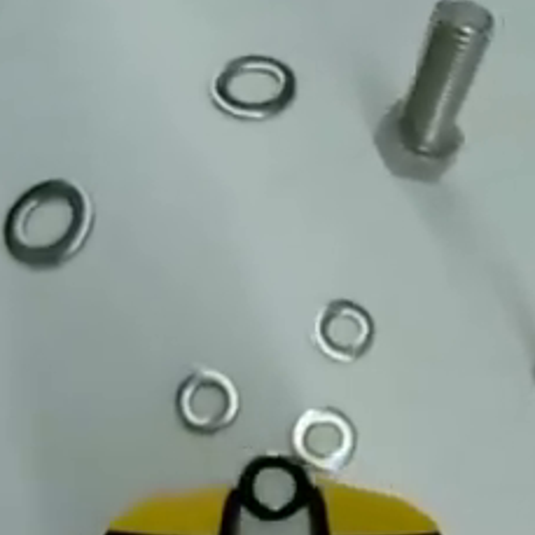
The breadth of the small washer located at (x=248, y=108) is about 3.4 cm.
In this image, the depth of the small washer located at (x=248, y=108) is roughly 19.1 cm.
